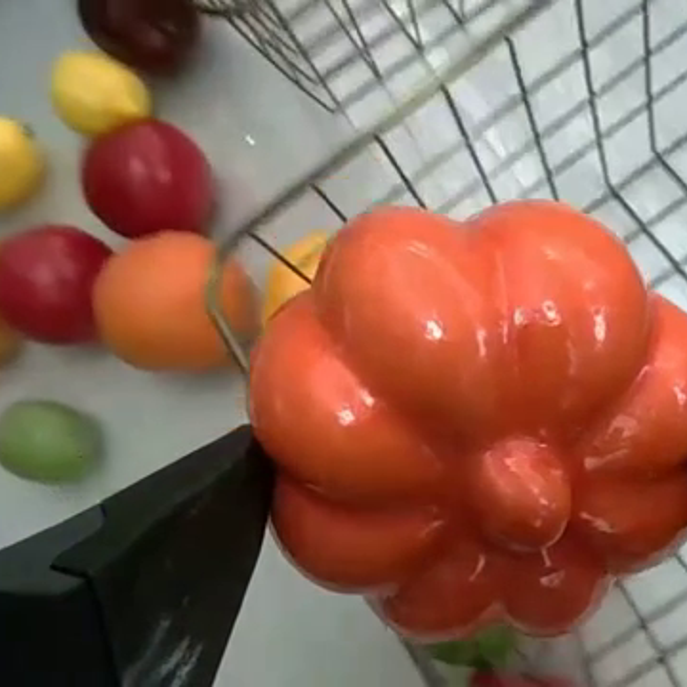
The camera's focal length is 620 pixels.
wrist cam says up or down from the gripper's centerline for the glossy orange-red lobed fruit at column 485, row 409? Up.
